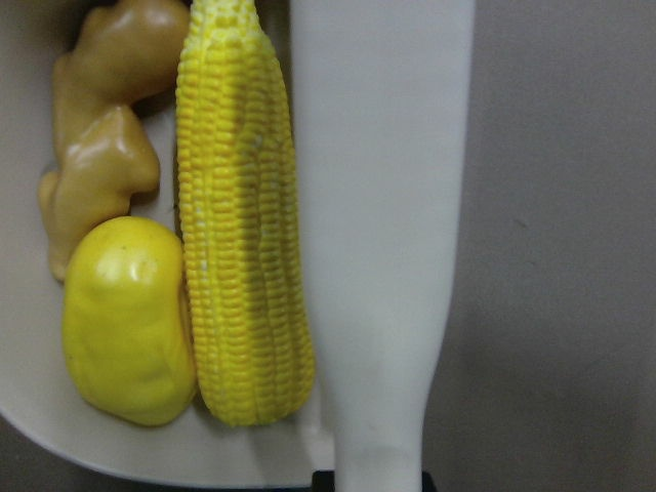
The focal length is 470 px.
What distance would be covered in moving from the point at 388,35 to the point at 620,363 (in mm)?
227

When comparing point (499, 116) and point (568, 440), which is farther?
point (568, 440)

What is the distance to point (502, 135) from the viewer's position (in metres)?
0.215

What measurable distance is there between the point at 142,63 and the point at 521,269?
0.190 m

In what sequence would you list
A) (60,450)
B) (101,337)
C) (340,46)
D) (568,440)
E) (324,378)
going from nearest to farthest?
(340,46), (324,378), (101,337), (60,450), (568,440)

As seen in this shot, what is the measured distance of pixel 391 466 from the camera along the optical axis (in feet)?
0.361

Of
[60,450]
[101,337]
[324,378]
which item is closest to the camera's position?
[324,378]

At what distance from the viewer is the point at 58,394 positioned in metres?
0.222

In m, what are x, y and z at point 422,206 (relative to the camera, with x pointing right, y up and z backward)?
(0.019, 0.008, -0.097)

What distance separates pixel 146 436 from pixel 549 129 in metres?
0.234

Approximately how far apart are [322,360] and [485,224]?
143 millimetres

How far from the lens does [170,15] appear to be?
18.1cm

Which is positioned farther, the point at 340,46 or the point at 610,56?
the point at 610,56

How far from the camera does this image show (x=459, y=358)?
0.785ft

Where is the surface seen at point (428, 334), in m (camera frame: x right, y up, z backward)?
(0.022, -0.020, -0.105)

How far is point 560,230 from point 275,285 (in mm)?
137

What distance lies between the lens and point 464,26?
0.092m

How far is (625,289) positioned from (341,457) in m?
0.187

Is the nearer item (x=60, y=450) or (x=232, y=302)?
(x=232, y=302)

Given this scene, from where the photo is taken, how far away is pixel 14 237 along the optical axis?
22.5cm

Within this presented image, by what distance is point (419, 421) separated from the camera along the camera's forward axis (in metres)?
0.111

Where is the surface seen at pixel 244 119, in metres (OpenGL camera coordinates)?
(-0.032, 0.047, -0.177)

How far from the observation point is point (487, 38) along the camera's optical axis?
0.674ft
